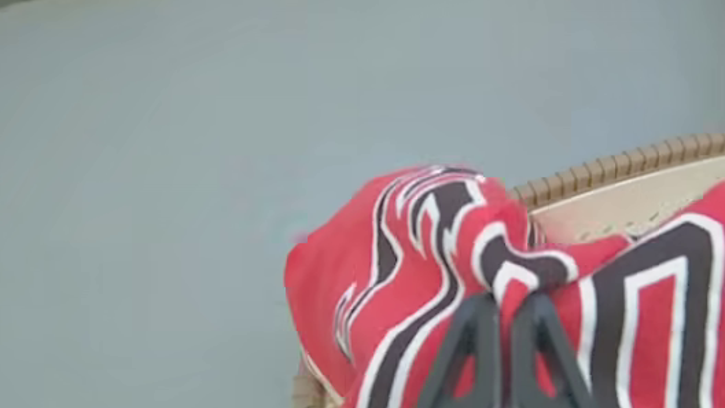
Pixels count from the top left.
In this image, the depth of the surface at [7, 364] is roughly 42.2 cm.
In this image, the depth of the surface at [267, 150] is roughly 46.7 cm.
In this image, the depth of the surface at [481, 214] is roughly 11.4 cm.
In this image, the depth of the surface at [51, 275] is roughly 44.5 cm.
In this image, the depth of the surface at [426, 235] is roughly 12.2 cm.
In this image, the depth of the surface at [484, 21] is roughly 49.5 cm.
